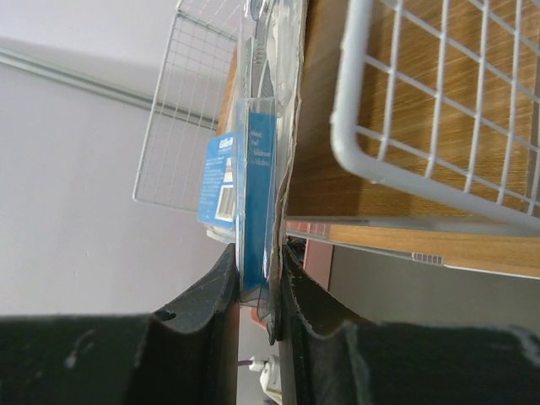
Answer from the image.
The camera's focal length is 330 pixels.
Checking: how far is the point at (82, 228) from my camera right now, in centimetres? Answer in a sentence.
The point at (82, 228) is at a depth of 73.3 centimetres.
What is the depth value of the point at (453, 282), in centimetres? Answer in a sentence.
Seen from the camera, the point at (453, 282) lies at a depth of 51.7 centimetres.
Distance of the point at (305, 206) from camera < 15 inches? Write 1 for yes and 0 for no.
1
